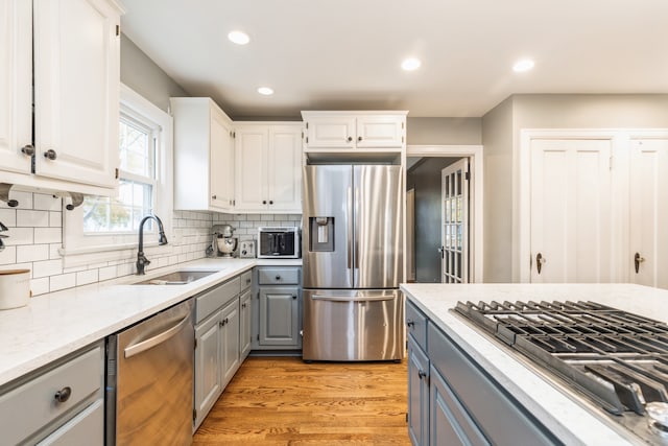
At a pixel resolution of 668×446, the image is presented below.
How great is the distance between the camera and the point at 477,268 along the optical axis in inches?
130

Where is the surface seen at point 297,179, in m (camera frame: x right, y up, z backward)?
(-0.37, 0.45, -3.14)

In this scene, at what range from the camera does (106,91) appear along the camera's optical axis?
140 centimetres

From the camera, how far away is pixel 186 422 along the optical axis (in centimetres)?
155

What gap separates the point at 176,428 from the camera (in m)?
1.45

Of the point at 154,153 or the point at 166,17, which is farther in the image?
the point at 154,153

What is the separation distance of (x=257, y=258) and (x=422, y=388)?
2.13 meters

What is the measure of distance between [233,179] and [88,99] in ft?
5.93

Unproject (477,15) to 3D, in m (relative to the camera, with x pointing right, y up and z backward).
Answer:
(0.83, 1.21, -1.77)

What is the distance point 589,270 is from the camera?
9.19ft

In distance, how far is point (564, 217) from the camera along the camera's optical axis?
2807 mm

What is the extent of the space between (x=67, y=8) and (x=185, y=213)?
1748mm

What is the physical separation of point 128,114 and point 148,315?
1.53 metres

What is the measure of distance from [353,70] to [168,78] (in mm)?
1514

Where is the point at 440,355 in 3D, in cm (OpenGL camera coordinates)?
(40, -50, -114)

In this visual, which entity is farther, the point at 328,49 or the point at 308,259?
the point at 308,259

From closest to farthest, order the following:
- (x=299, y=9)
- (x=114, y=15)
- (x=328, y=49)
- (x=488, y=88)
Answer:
(x=114, y=15) < (x=299, y=9) < (x=328, y=49) < (x=488, y=88)

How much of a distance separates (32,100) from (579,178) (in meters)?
3.76

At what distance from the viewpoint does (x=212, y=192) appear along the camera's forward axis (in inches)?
104

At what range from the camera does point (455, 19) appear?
1.80 meters

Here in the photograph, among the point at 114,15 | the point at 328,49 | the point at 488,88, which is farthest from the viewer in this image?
the point at 488,88

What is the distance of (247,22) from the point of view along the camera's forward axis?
72.4 inches

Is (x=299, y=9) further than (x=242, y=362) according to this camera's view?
No
